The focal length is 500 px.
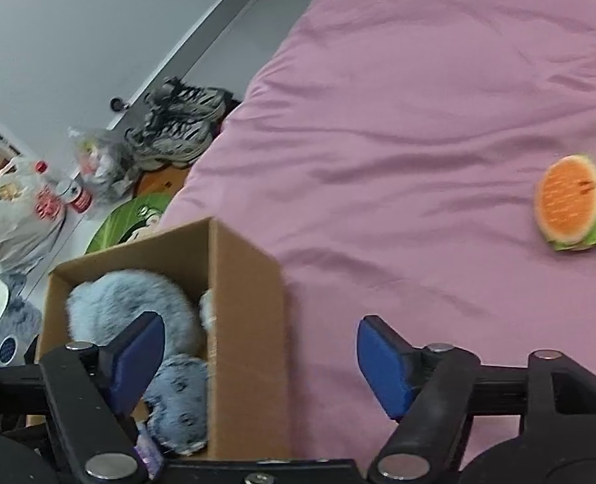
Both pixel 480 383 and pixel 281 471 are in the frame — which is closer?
pixel 281 471

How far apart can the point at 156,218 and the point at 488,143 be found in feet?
3.019

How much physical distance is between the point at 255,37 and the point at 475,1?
42.28 inches

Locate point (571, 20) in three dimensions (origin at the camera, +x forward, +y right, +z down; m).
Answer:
(0.338, 0.232, -0.177)

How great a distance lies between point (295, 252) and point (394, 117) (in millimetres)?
132

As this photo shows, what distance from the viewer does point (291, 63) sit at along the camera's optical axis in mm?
466

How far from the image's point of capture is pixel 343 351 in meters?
0.308

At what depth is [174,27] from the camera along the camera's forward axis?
1338mm

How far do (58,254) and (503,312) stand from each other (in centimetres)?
121.7

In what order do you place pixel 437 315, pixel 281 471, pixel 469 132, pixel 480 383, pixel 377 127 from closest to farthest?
pixel 281 471 < pixel 480 383 < pixel 437 315 < pixel 469 132 < pixel 377 127

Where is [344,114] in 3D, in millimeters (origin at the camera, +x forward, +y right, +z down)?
(404, 39, -105)

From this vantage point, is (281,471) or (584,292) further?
(584,292)

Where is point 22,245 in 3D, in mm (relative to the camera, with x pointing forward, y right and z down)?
(1185, -731, 20)

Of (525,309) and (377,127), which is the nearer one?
(525,309)

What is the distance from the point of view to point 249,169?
0.415 meters

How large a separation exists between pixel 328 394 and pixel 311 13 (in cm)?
39.5

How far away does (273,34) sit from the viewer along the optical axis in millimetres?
1331

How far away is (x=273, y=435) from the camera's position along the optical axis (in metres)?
0.259

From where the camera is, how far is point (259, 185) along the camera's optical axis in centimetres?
40.2

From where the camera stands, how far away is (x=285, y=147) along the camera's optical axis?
0.410m

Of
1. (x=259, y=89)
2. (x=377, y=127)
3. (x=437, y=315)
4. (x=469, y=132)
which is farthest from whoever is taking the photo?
(x=259, y=89)

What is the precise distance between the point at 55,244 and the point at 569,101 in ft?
4.187

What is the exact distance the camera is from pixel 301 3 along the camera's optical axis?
1.363 metres
